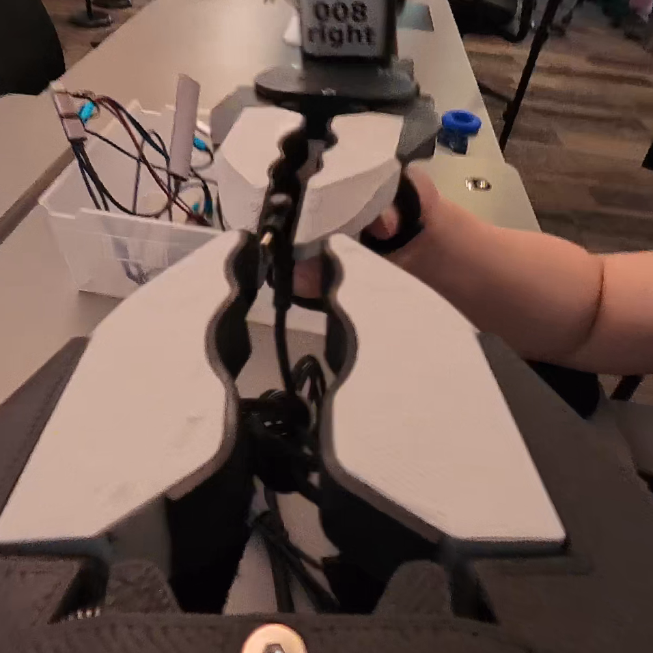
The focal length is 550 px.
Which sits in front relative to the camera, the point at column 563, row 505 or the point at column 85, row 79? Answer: point at column 563, row 505
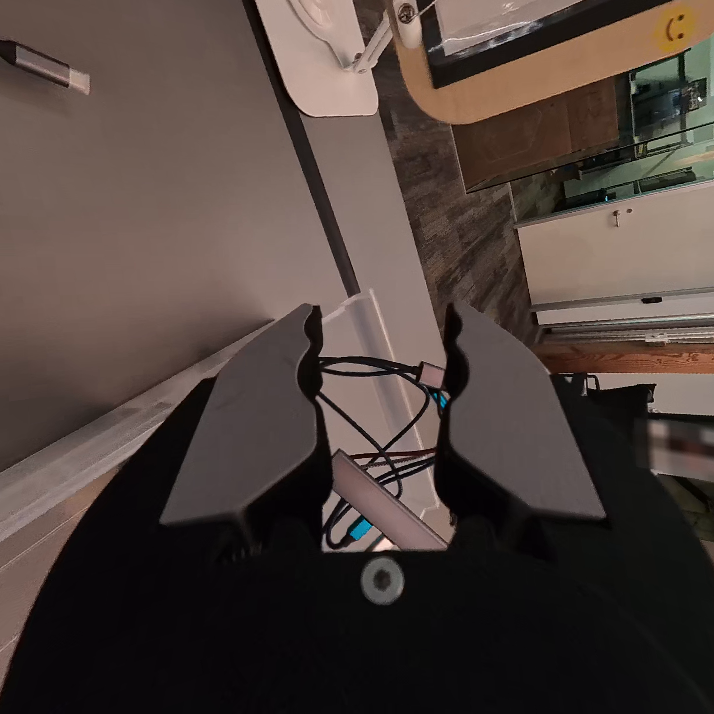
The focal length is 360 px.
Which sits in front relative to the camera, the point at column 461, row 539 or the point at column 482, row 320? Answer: point at column 461, row 539
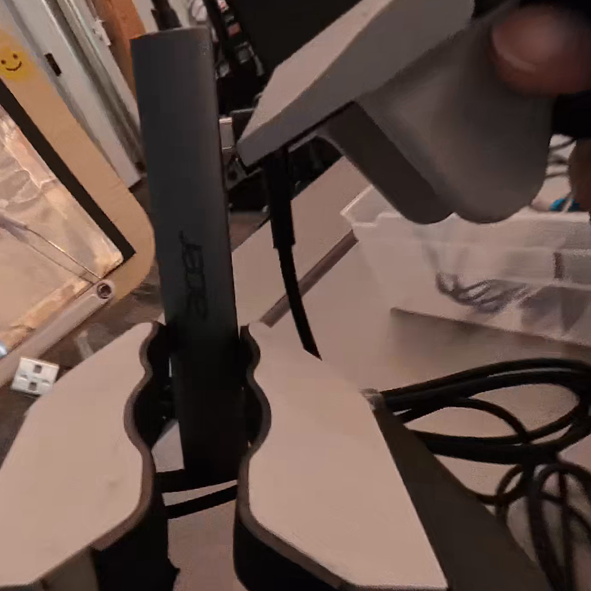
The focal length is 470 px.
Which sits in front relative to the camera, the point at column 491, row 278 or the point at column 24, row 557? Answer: point at column 24, row 557
